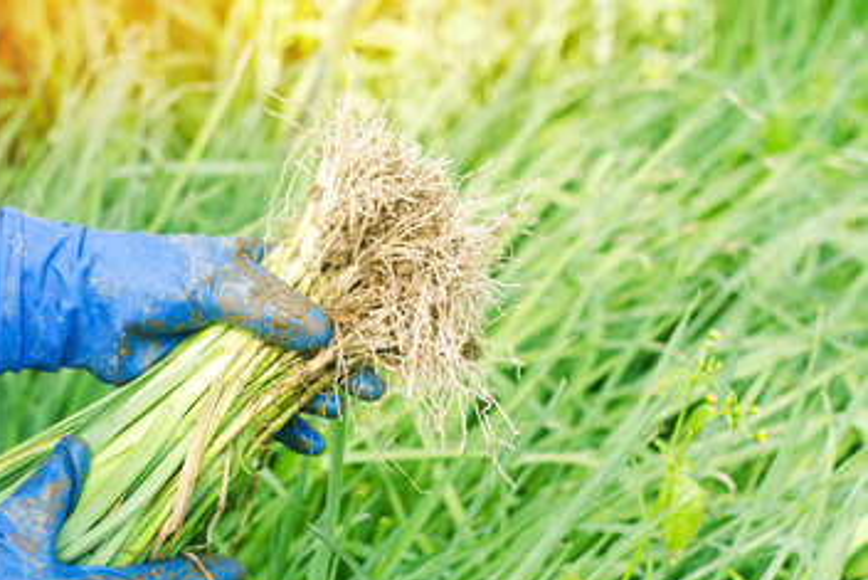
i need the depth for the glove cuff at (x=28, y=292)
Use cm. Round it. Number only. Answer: 51
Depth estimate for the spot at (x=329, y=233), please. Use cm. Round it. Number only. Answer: 48
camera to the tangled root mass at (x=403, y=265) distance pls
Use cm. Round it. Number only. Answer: 48
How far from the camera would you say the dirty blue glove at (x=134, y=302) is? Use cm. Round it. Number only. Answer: 50
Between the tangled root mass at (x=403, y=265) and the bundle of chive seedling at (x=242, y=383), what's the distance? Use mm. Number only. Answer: 96
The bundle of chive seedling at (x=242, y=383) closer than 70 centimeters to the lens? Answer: yes
